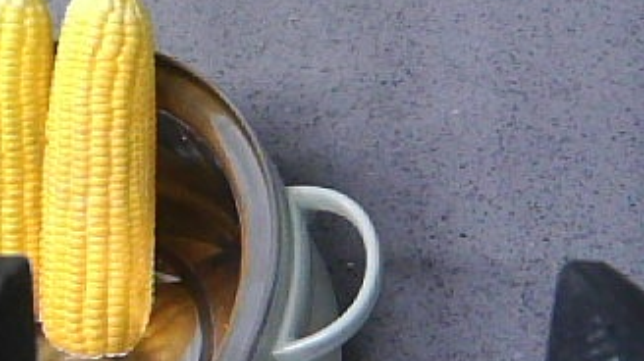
- Relative to the corn, is the camera's pointing error a leftward one?
= no
- Rotating the image by a half turn, which half holds the corn, right or left?
= right
